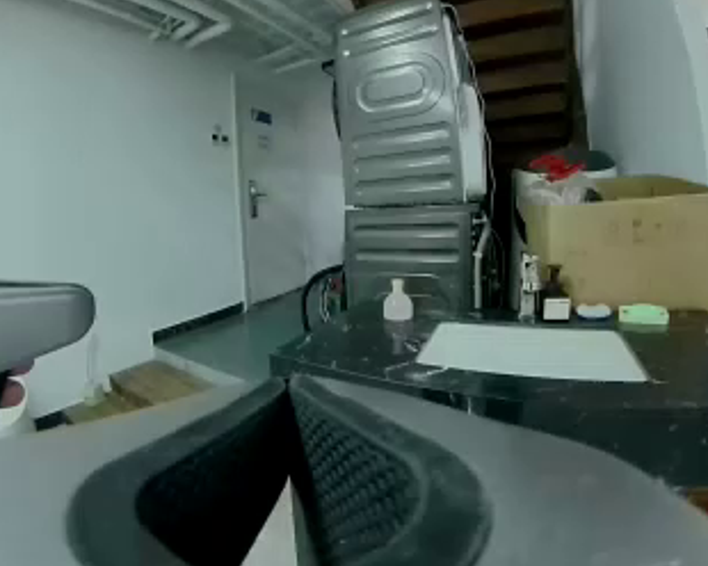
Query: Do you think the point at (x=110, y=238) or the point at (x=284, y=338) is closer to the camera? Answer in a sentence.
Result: I'd say the point at (x=110, y=238).
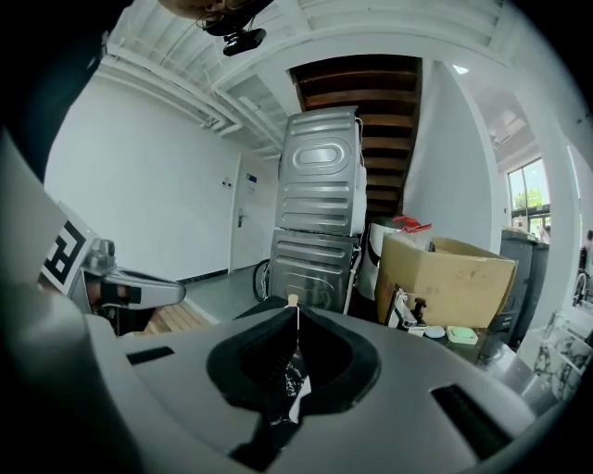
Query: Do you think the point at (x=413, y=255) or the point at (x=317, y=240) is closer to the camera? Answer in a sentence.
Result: I'd say the point at (x=413, y=255).
